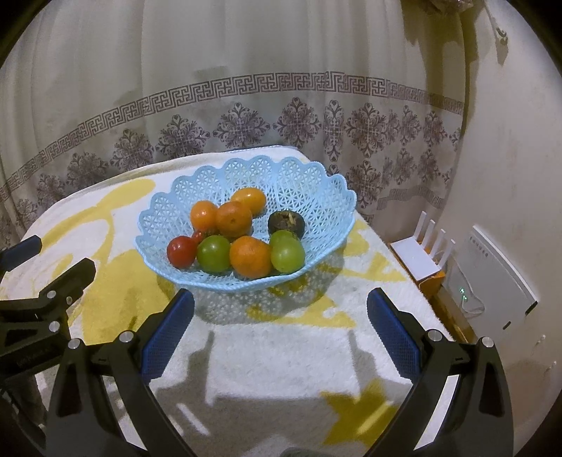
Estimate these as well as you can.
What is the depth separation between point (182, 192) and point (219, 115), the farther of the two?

The gap is 23.0 cm.

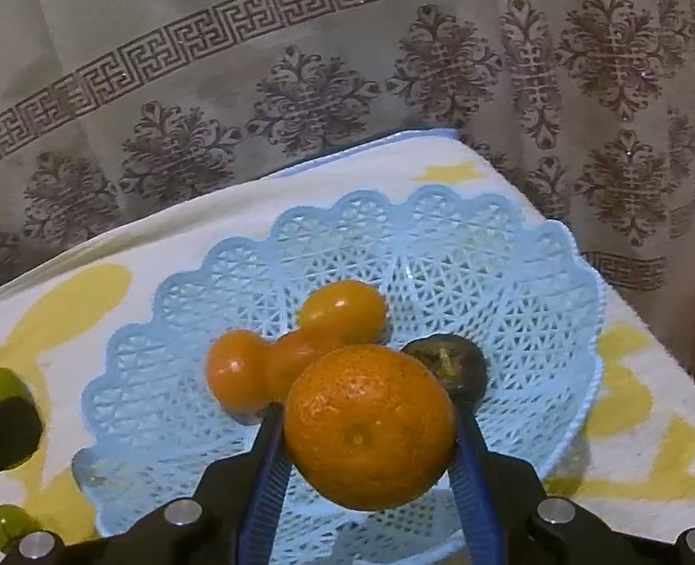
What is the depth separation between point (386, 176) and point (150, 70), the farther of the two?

The gap is 7.2 cm.

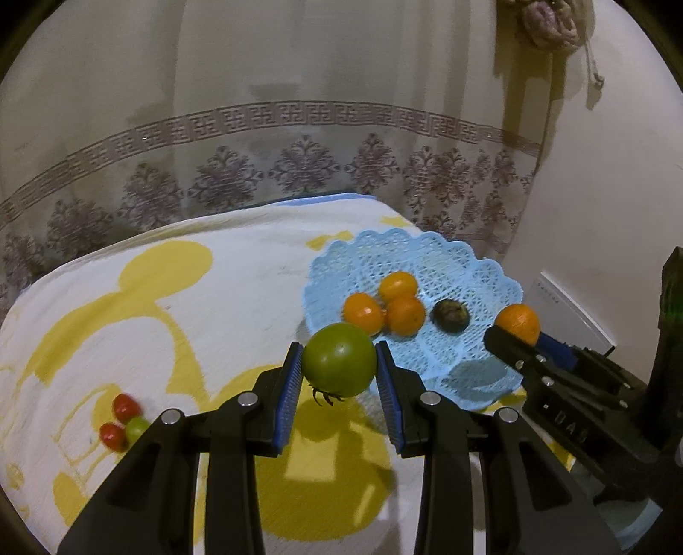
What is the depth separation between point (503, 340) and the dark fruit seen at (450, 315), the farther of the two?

The gap is 9.9 cm.

